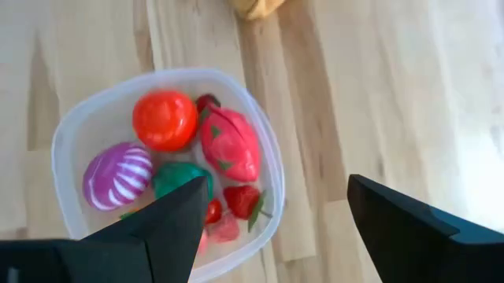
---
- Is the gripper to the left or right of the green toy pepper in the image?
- right
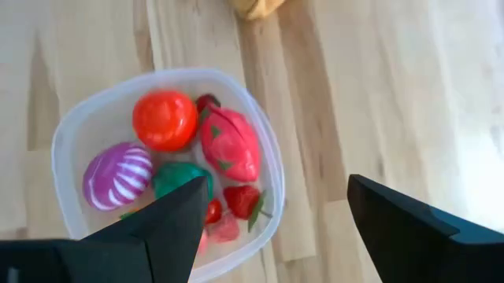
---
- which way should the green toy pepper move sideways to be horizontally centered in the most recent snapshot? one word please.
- right
